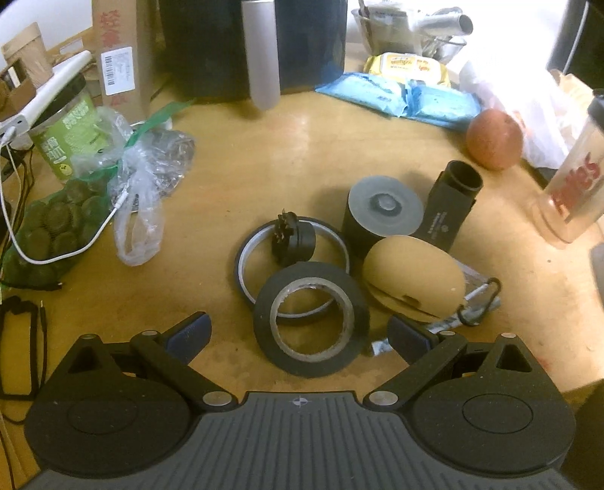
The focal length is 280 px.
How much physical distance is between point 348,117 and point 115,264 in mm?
310

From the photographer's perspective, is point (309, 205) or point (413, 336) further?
point (309, 205)

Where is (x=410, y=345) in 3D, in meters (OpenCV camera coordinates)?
(0.048, 0.041, 0.109)

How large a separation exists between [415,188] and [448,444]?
258mm

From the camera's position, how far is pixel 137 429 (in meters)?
0.04

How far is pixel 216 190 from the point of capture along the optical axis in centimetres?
25.5

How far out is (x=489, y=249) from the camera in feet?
0.74

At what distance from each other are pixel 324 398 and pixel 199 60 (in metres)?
0.37

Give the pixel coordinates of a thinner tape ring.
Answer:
(290, 264)

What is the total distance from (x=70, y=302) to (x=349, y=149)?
324mm

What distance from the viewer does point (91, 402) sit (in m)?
0.05

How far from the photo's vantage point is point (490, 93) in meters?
0.29

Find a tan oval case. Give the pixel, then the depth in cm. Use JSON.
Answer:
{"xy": [415, 279], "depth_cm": 15.4}

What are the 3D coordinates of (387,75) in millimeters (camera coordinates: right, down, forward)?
(133, -267, 349)

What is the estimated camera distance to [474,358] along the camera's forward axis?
0.259 ft

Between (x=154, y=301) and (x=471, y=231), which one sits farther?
(x=471, y=231)

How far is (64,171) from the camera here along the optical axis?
0.25 metres

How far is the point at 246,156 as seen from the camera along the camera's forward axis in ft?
0.92

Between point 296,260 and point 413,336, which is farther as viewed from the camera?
point 296,260

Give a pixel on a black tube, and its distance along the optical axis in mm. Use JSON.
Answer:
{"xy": [453, 204], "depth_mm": 200}
